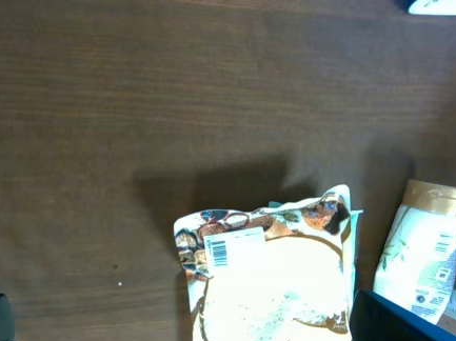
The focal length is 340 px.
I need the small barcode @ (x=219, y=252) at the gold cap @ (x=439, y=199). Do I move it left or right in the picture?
Right
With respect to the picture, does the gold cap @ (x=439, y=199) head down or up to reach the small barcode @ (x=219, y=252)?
Down
